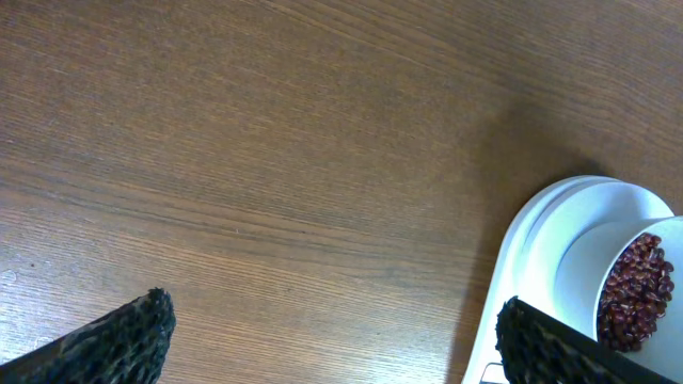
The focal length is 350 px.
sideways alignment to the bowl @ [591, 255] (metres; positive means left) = -0.166
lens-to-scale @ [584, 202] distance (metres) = 0.253
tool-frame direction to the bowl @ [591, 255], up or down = down
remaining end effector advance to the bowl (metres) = 0.116
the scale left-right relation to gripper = right
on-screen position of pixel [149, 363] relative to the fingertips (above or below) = below
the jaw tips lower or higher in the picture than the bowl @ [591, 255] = lower
